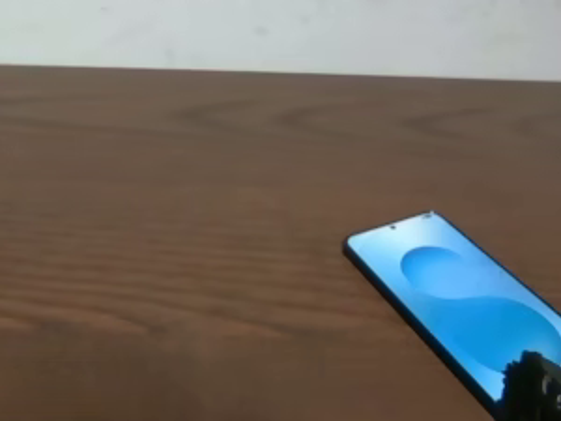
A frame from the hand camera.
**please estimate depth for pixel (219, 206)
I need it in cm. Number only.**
41

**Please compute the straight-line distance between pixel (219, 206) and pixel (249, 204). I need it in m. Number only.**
0.02

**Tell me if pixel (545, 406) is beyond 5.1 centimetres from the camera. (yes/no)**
Yes.

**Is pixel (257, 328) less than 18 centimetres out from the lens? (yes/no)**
No.

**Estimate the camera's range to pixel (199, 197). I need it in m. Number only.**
0.42

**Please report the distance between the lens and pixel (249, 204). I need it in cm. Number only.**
42

